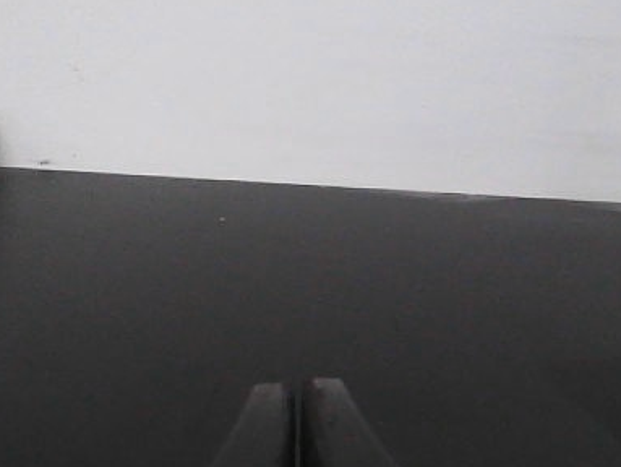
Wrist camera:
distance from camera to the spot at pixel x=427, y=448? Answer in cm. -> 44.4 centimetres
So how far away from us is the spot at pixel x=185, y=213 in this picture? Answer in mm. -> 775 millimetres
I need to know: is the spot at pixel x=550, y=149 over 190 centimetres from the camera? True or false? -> false
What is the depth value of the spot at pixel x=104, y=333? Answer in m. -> 0.547 metres
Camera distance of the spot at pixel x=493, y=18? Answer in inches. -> 31.8 inches
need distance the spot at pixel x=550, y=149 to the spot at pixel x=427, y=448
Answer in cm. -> 49.8 centimetres
